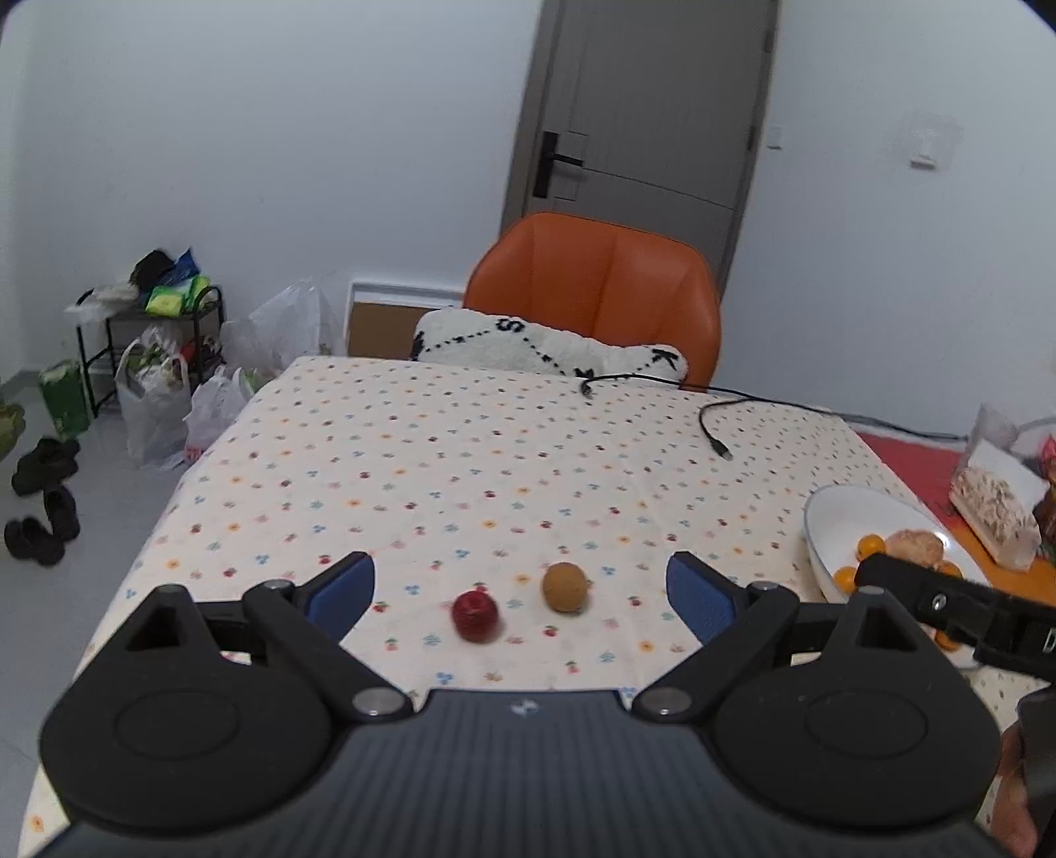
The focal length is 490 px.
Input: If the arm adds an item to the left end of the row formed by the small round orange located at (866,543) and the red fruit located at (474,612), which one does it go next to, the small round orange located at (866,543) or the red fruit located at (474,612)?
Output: the red fruit
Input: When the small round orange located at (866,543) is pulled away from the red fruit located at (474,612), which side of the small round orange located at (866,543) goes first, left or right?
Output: right
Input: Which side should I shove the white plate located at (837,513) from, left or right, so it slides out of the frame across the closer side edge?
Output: left
